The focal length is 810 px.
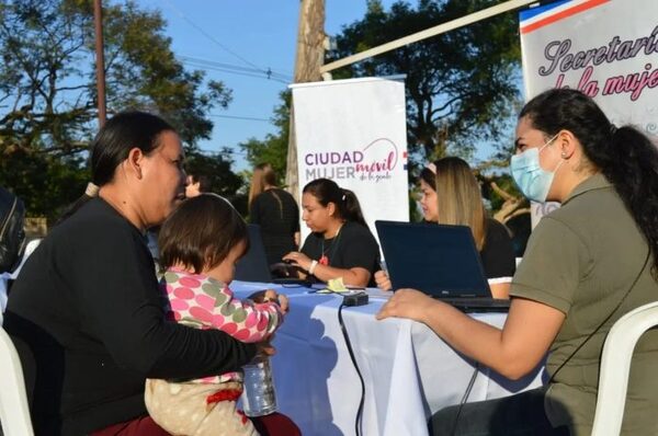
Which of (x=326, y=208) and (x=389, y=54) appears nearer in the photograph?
(x=326, y=208)

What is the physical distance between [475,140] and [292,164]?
14209mm

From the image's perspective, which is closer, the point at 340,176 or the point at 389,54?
the point at 340,176

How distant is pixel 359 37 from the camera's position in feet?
76.9

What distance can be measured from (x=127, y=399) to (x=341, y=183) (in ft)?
17.9

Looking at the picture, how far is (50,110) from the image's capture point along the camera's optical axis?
21875 millimetres

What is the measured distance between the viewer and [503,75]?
2341 cm

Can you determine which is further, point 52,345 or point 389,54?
point 389,54

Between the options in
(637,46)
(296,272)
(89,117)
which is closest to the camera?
(637,46)

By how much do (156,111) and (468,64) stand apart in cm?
2227

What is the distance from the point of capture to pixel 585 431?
1.88 meters

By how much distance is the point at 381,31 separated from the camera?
23312mm

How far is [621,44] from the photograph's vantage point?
13.0 feet

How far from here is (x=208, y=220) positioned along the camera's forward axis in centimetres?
203

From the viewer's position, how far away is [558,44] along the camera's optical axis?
4395mm

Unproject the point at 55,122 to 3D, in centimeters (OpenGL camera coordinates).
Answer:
(-741, 260, -2180)

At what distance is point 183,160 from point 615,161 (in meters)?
1.08

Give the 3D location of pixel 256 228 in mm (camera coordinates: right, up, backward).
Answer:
(-353, -50, -3896)

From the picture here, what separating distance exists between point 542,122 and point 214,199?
89 centimetres

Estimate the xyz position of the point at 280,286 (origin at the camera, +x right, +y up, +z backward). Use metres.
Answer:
(-0.21, -0.29, -3.38)

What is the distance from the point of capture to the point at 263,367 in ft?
7.68

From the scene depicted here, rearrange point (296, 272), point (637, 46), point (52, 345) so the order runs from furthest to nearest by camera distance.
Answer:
point (296, 272), point (637, 46), point (52, 345)

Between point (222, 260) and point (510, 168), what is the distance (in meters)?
0.88
